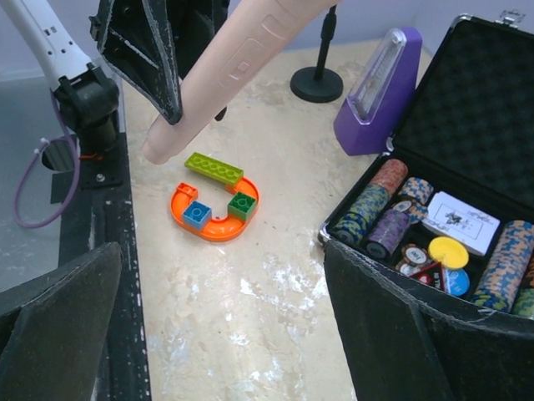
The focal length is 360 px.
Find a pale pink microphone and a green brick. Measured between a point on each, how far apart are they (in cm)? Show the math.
Pale pink microphone: at (265, 22), depth ~ 18.3 cm
Green brick: at (204, 164), depth ~ 59.9 cm
Gap in the image plane ~ 6.1 cm
Depth gap = 59.9 - 18.3 = 41.6 cm
Total distance = sqrt(gap in the image plane**2 + depth gap**2) = sqrt(6.1**2 + 41.6**2) = 42.0 cm
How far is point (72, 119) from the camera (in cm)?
54.7
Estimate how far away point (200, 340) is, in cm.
45.3
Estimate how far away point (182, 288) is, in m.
0.495
